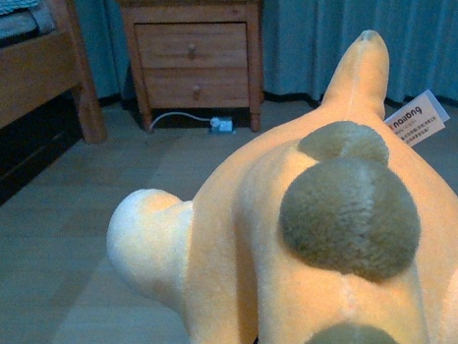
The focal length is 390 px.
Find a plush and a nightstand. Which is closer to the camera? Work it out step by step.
Plush: at (324, 243), depth ≈ 6.1 cm
Nightstand: at (193, 38), depth ≈ 130.5 cm
Depths: 6.1 < 130.5
Closer to the camera: plush
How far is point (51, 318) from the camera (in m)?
0.743
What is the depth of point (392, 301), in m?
0.063
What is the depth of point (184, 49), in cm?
132.2
